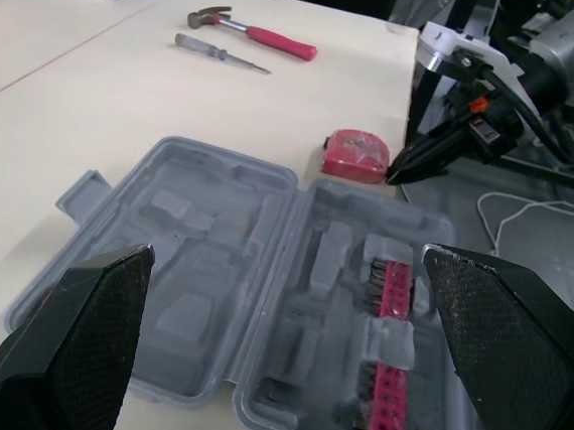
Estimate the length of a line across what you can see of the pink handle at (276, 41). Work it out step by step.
Real size: about 9.9 cm
Edges: (247, 31), (315, 55)
Size in pixels = sqrt((315 - 247)^2 + (55 - 31)^2) = 72 px
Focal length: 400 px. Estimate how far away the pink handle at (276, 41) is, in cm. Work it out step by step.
Depth = focal length * real size / size in pixels = 400 * 9.9 / 72 = 55.0 cm
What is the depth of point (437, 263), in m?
0.098
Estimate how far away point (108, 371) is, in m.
0.072
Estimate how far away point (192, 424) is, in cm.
19.3
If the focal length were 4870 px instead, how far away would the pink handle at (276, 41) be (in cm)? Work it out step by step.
Depth = focal length * real size / size in pixels = 4870 * 9.9 / 72 = 669.6 cm
